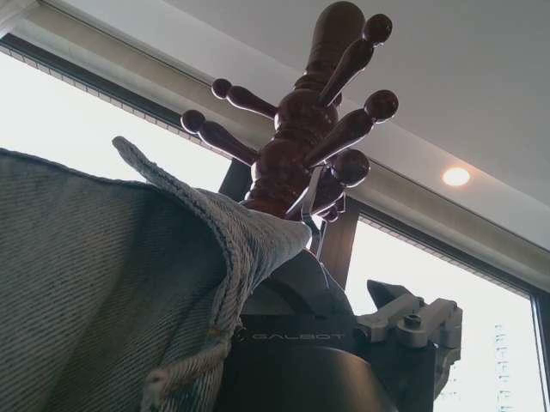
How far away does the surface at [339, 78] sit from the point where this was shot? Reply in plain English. The depth of the surface at [339, 78] is 38.5 cm.
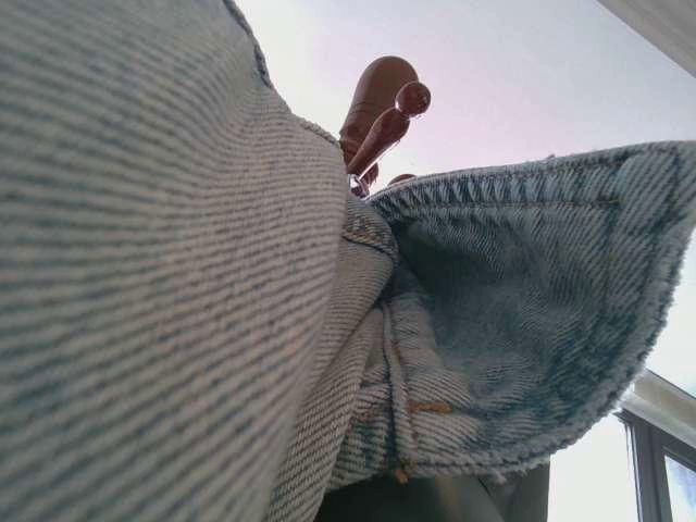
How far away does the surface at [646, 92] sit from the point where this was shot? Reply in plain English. The depth of the surface at [646, 92] is 92.7 cm.
